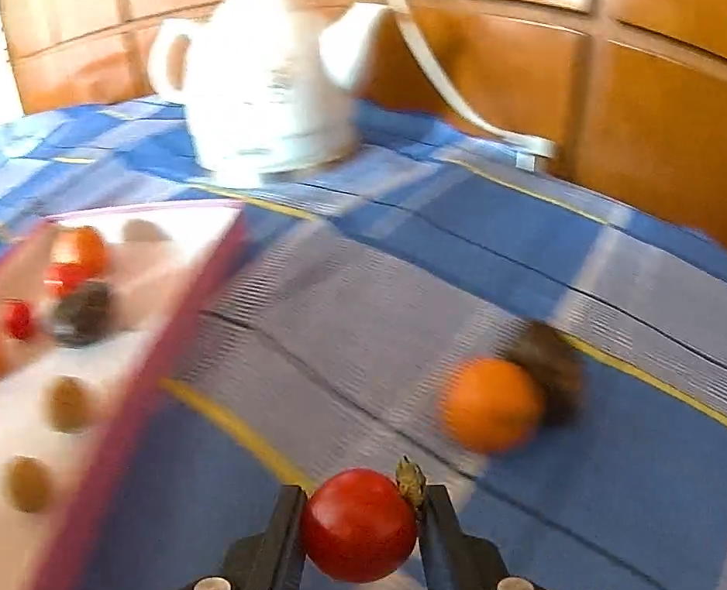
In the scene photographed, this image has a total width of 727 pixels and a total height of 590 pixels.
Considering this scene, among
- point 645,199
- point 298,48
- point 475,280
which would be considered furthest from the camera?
point 645,199

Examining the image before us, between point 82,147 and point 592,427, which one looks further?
point 82,147

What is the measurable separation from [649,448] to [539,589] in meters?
0.162

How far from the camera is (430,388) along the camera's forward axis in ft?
0.726

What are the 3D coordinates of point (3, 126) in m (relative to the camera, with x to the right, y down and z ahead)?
(-0.695, -0.367, 0.699)

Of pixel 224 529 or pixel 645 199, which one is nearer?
pixel 224 529

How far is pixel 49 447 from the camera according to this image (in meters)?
0.188

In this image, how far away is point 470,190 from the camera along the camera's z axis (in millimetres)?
378

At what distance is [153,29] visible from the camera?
2.195ft

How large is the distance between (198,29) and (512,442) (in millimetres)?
429

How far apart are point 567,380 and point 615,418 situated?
54 millimetres

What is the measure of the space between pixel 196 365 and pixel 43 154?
0.627 meters

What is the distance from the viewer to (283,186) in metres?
0.390

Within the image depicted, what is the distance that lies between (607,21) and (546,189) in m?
0.176

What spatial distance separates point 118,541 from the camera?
0.501 feet

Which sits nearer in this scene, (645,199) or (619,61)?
(619,61)

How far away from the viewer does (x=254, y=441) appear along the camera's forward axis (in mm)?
191

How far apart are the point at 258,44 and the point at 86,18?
74.8 cm

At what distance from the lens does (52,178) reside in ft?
1.653

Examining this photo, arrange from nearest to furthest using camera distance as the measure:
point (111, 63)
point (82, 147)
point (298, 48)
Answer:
point (298, 48) → point (82, 147) → point (111, 63)

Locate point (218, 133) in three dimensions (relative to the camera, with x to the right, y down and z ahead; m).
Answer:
(-0.122, -0.142, 0.380)

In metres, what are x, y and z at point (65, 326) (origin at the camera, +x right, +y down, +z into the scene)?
(-0.167, 0.012, 0.231)

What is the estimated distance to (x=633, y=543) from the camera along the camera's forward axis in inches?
6.07
